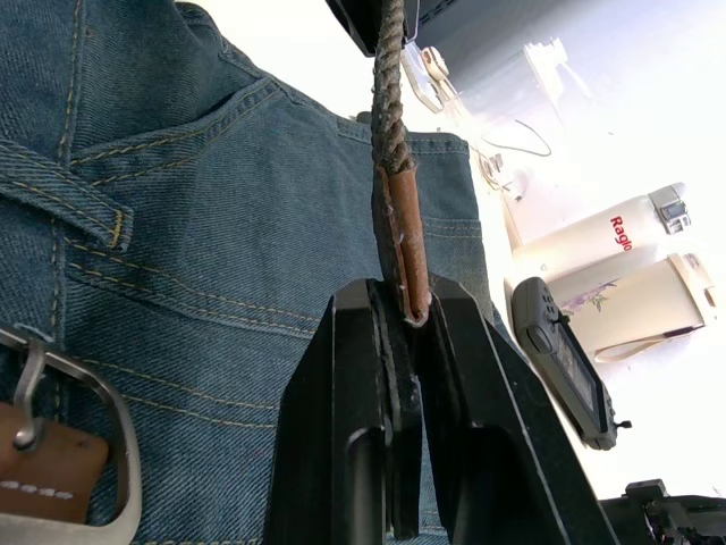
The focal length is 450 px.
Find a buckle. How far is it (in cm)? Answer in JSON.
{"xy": [129, 474], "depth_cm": 10.0}
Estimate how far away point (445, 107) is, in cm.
63.5
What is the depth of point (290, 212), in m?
0.216
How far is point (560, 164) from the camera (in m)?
0.705
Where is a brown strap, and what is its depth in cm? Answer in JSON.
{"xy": [397, 216], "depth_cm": 7.0}
